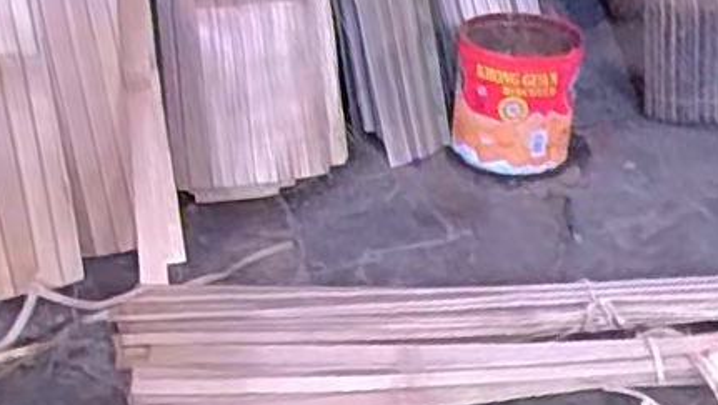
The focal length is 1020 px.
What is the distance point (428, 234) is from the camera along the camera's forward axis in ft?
3.679

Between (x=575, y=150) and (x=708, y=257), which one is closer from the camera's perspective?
(x=708, y=257)

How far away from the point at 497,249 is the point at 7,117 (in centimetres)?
51.7

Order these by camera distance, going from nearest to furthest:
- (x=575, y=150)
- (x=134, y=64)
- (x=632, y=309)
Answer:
(x=632, y=309) < (x=134, y=64) < (x=575, y=150)

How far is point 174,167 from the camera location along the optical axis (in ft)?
3.650

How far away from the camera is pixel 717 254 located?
1.095m

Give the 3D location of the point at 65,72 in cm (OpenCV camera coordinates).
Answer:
(-30.6, -13.6, 108.7)

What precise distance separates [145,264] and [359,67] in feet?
1.277

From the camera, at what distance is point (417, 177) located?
1255mm

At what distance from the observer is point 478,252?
1.112 meters

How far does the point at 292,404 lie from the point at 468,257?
12.38 inches

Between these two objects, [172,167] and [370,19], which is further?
[370,19]

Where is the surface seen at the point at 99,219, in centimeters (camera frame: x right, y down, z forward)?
(-26.8, 1.7, 107.0)

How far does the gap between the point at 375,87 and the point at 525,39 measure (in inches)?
7.72

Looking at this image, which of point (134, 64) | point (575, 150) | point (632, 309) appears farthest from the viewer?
point (575, 150)

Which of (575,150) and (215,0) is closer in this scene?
(215,0)

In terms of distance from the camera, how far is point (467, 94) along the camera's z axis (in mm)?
1218

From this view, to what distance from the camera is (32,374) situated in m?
0.924

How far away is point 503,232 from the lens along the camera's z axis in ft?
3.692

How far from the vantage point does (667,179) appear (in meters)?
1.215

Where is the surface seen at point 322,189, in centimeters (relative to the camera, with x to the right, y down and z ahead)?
(-4.2, -1.5, 118.0)

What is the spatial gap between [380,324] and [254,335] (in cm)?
11.6

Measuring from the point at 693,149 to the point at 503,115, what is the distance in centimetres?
25.1
